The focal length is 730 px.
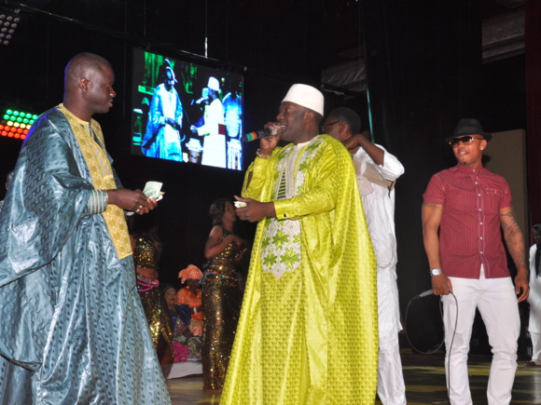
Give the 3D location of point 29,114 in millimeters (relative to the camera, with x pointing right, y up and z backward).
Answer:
(-3226, 1186, -9706)

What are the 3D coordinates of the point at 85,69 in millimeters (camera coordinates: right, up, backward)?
(-825, 594, -3237)

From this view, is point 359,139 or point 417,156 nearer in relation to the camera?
point 359,139

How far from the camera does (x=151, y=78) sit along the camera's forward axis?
1018cm

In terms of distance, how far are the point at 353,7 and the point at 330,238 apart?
825cm

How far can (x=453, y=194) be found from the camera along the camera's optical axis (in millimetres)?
4558

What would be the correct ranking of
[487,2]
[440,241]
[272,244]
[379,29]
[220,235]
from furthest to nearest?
[487,2]
[379,29]
[220,235]
[440,241]
[272,244]

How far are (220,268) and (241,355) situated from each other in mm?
2904

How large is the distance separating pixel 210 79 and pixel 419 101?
3205 mm

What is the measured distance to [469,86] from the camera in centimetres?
1014

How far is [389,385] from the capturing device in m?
4.57

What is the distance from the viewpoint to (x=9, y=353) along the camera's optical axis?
9.59 feet

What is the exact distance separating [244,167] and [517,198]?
428 cm

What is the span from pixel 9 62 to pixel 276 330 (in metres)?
7.21

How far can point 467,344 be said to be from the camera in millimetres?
4363

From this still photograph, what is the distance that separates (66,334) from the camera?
2.96 m

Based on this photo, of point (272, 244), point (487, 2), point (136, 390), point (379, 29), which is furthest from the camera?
point (487, 2)

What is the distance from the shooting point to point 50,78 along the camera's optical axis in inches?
384

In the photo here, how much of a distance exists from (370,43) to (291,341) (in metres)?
6.37

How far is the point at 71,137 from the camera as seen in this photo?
3.17 metres

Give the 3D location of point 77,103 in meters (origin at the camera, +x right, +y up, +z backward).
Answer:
(-0.87, 0.45, -3.28)

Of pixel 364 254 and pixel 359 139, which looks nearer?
pixel 364 254

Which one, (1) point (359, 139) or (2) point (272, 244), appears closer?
(2) point (272, 244)
